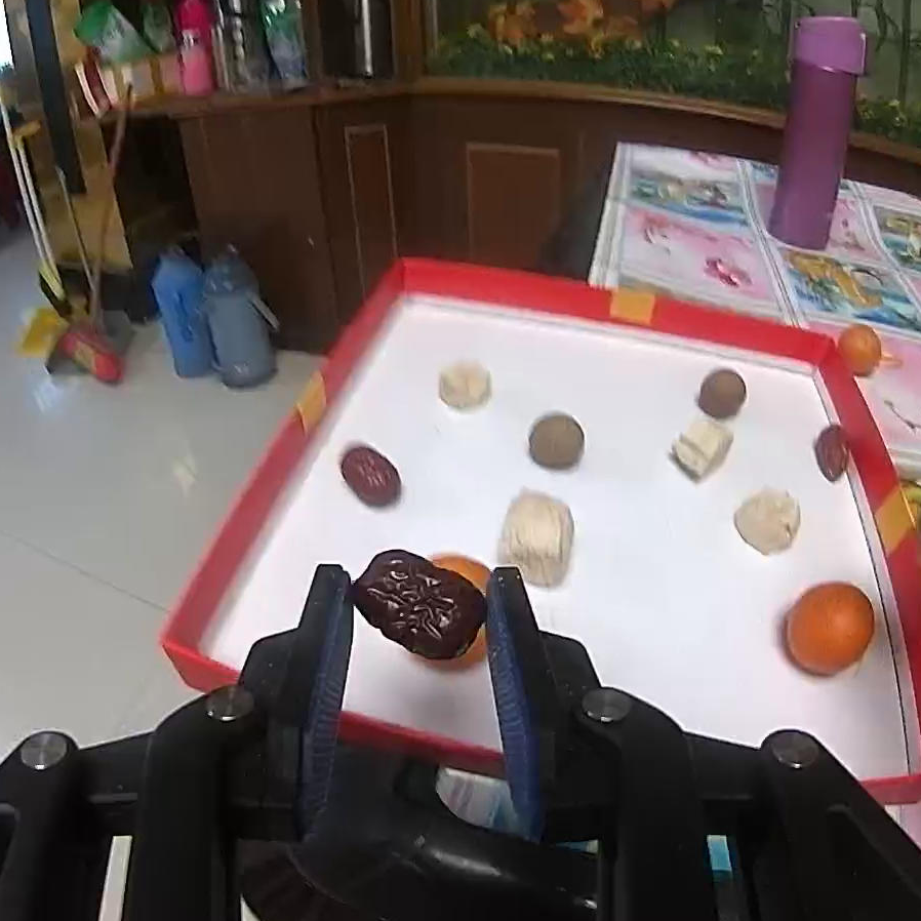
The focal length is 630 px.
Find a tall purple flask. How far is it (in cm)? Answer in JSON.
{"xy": [832, 47], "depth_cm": 37.1}
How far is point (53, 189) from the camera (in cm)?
177.2
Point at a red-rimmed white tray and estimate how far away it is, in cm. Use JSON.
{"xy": [678, 612], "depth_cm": 20.4}
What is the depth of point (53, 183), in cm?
175.7
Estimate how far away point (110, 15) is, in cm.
134.5
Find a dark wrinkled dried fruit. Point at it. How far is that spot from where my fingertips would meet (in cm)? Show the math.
Where the fingertips would meet: at (417, 585), depth ≈ 13.1 cm
Dark wrinkled dried fruit: at (410, 598), depth ≈ 11.9 cm
Forward = object depth - fingertip depth = 11.9 - 13.1 = -1.2 cm
Right of the fingertips ≈ -0.1 cm
Down from the fingertips ≈ 0.0 cm
Straight-line distance = √(forward² + right² + down²) = √((-1.2)² + (-0.1)² + 0.0²) = 1.2 cm
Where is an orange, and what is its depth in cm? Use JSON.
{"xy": [832, 622], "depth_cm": 16.7}
